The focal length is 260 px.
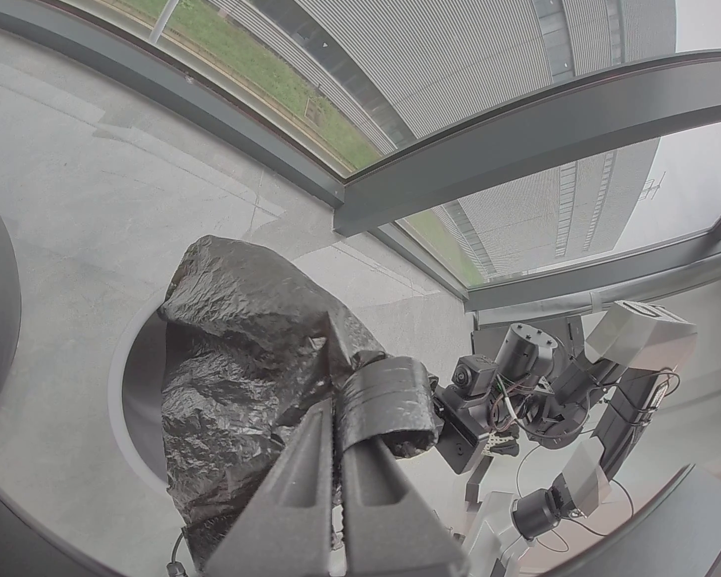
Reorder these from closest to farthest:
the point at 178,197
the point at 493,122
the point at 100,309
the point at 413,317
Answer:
the point at 100,309 < the point at 178,197 < the point at 493,122 < the point at 413,317

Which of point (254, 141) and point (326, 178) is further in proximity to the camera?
point (326, 178)

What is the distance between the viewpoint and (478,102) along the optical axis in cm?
48.5

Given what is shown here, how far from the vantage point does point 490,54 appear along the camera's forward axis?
14.58 inches

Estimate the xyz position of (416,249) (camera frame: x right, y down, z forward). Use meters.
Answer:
(0.234, -0.161, 1.058)

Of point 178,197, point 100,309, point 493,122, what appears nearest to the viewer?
point 100,309

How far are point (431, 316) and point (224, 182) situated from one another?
1059mm

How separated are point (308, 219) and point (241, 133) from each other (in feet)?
0.862

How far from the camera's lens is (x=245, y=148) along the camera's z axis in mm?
476

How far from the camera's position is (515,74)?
408mm

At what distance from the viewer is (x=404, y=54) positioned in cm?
38.5

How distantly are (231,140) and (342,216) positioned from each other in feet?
1.154

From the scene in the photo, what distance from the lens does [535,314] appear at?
179.7 cm

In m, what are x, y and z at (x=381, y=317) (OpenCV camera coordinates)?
(0.072, 0.098, 0.862)

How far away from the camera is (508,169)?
1.585 ft

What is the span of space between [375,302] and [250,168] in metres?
0.545

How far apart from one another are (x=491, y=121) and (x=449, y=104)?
106mm

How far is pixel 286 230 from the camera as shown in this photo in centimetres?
56.6

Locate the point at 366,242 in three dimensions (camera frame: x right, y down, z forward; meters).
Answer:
(0.021, -0.150, 0.844)

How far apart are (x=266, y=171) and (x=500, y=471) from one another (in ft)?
8.141

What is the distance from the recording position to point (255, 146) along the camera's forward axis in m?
0.478

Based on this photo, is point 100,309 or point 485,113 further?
point 485,113

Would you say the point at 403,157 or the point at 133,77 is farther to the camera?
the point at 403,157
